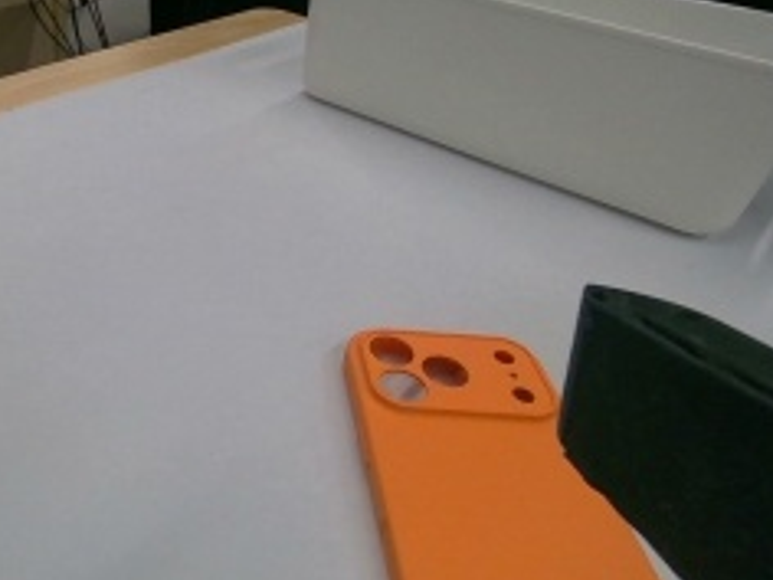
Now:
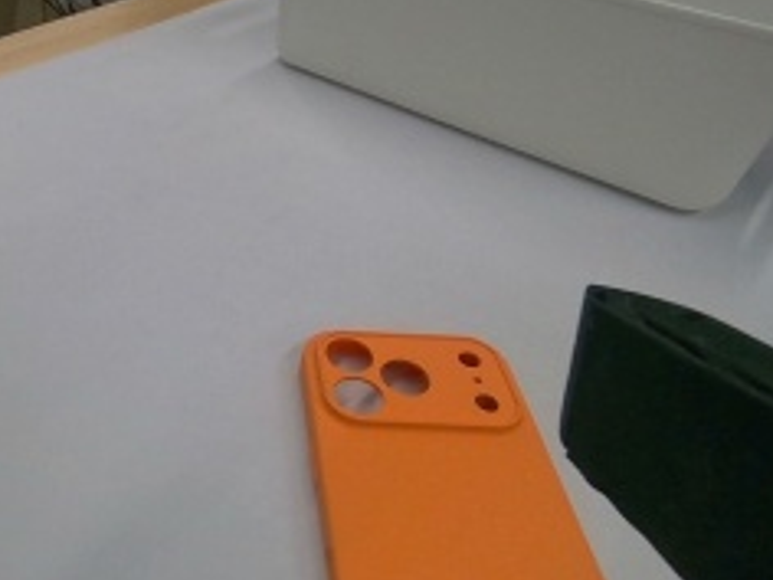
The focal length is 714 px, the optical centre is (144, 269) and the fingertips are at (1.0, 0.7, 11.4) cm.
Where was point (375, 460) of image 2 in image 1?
[423, 443]
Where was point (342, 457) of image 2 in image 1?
[392, 440]
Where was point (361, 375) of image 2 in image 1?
[404, 368]
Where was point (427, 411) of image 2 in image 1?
[469, 401]
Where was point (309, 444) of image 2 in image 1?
[356, 430]
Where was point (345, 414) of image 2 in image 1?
[392, 402]
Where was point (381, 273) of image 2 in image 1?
[414, 282]
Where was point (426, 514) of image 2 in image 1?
[474, 492]
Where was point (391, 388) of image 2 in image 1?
[433, 380]
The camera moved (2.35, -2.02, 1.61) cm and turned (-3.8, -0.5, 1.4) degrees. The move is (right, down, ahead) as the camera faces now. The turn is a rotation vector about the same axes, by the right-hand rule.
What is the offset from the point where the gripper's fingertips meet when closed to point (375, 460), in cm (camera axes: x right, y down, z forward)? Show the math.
Same point in image 1: (423, 443)
Lens distortion: small
With the camera's turn undone = (423, 443) rotated by (3.8, 0.5, -1.4) degrees = (430, 387)
Disparity in y = 387 - 460 = -73 px
Pixels from centre = 387 - 269 = 118 px
Depth = (focal length · move down - pixels from centre · move ahead) / disparity = (714 · (-2.02) - 118 · 1.61) / (-73) = (-1442.28 - 189.98) / (-73) = -1632.26 / (-73) = 22.4 cm
Right of the camera = (x - centre x) · depth / focal length = (375 - 144) · 22.4 / 714 = 7.2 cm
Down from the camera = (y - centre y) · depth / focal length = (460 - 269) · 22.4 / 714 = 6.0 cm
From the fingertips = (right, down, depth) - fingertips = (7.2, 6.0, 22.4) - (1.0, 0.7, 11.4) = (6.2, 5.3, 11.0) cm
Would closing now pinch that exact spot? no
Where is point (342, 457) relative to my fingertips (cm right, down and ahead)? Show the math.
Same point in image 1: (392, 440)
Lens distortion: small
With the camera's turn undone = (392, 440) rotated by (3.8, 0.5, -1.4) degrees = (399, 385)
Disparity in y = 385 - 457 = -72 px
Pixels from centre = 385 - 269 = 116 px
Depth = (focal length · move down - pixels from centre · move ahead) / disparity = (714 · (-2.02) - 116 · 1.61) / (-72) = (-1442.28 - 186.76) / (-72) = -1629.04 / (-72) = 22.6 cm
Right of the camera = (x - centre x) · depth / focal length = (342 - 144) · 22.6 / 714 = 6.3 cm
Down from the camera = (y - centre y) · depth / focal length = (457 - 269) · 22.6 / 714 = 6.0 cm
From the fingertips = (right, down, depth) - fingertips = (6.3, 6.0, 22.6) - (1.0, 0.7, 11.4) = (5.3, 5.3, 11.2) cm
Would closing now pinch that exact spot? no
